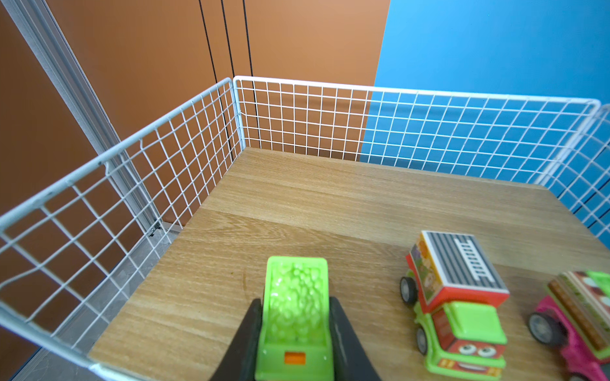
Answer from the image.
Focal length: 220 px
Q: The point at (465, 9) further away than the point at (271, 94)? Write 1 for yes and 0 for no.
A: 0
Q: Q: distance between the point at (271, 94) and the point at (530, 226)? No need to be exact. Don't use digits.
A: Thirty-five centimetres
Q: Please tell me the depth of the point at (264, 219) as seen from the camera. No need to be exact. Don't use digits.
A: Sixteen centimetres
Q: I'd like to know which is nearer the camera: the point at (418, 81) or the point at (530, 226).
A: The point at (530, 226)
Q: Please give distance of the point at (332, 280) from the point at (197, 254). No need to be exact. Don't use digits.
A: Nine centimetres
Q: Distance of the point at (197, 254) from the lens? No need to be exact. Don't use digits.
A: Fourteen centimetres
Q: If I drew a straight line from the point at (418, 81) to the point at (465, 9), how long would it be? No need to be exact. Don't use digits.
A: Eight centimetres
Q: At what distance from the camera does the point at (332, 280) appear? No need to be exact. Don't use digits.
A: Thirteen centimetres
